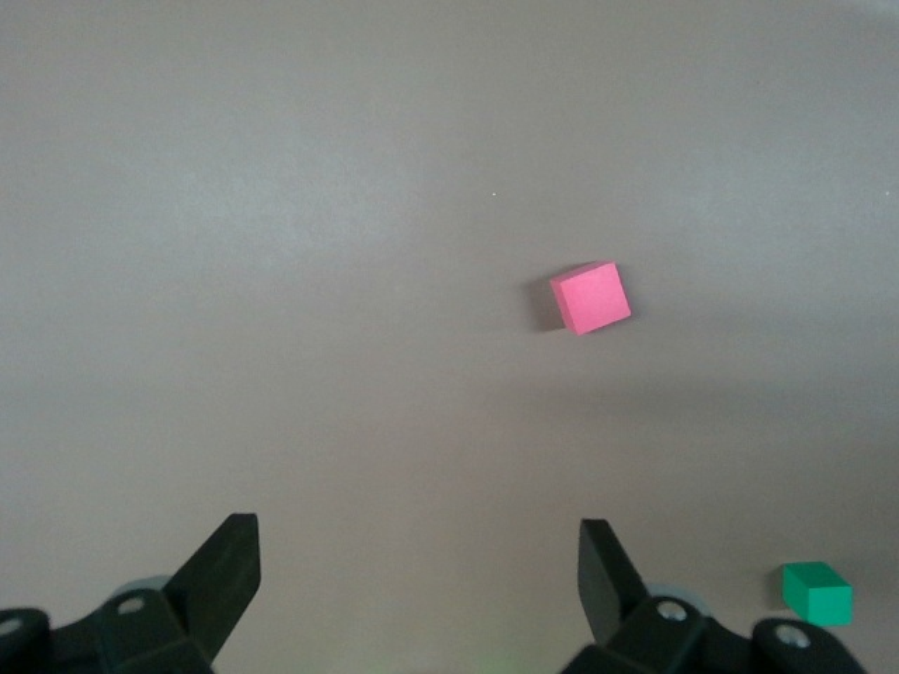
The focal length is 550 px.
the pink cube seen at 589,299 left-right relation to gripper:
right
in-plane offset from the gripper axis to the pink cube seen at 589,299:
14.8 centimetres to the right, 7.2 centimetres up
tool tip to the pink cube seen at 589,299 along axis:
40.2 centimetres
